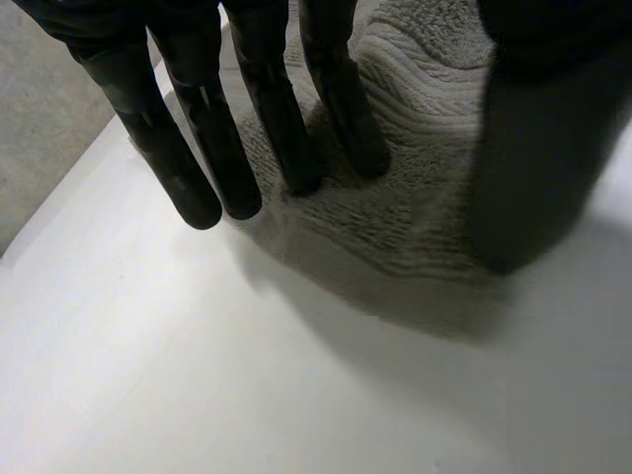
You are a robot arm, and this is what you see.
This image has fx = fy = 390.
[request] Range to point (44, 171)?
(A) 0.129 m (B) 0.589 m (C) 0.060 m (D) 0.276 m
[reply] B
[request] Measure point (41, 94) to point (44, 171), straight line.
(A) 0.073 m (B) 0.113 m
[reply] B
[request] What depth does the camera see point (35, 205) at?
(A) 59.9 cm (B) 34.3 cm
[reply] A
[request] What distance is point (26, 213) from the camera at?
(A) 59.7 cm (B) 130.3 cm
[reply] A
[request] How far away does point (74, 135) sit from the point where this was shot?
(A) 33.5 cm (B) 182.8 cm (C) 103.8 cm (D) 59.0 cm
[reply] D
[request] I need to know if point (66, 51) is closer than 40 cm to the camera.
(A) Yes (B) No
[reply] B
